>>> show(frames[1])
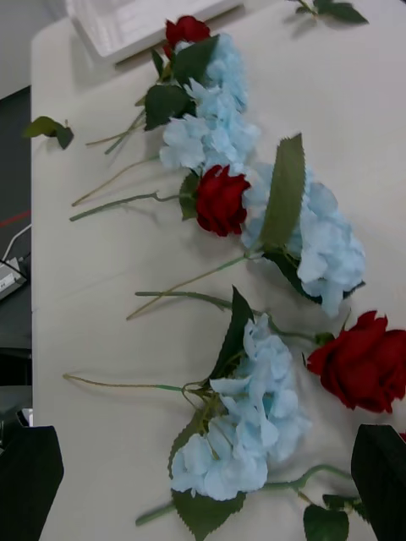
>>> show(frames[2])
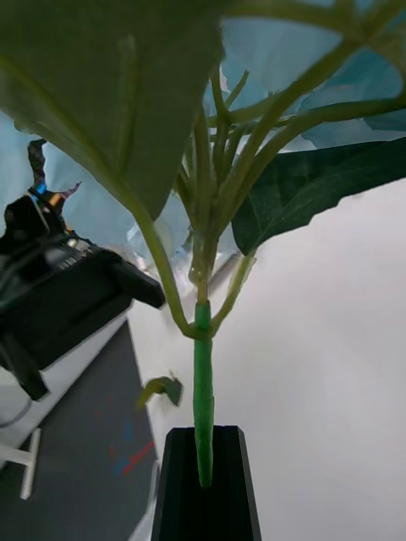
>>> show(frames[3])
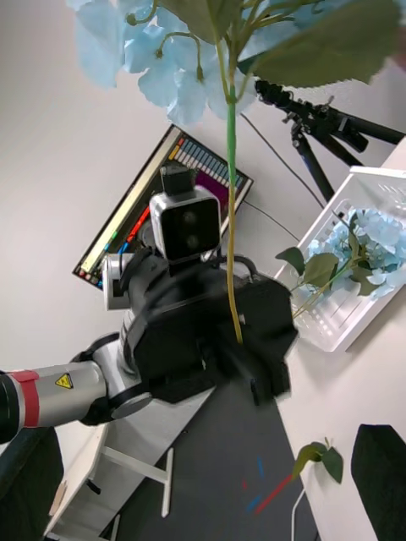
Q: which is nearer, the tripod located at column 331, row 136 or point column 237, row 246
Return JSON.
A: {"result": "tripod located at column 331, row 136"}
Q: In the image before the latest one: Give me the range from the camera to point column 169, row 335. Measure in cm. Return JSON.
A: {"result_cm": 74.2}
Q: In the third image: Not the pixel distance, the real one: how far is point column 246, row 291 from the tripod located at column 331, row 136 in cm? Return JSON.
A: {"result_cm": 107.4}
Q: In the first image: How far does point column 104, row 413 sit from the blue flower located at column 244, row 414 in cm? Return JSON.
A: {"result_cm": 19.1}
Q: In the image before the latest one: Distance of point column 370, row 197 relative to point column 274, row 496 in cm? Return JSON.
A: {"result_cm": 44.6}
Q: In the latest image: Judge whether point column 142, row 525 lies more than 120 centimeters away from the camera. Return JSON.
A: {"result": true}
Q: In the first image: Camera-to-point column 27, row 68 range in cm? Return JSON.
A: {"result_cm": 225.4}
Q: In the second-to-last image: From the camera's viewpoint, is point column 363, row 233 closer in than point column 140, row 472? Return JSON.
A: {"result": true}
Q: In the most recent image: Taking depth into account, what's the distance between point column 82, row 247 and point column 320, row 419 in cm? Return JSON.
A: {"result_cm": 204.9}
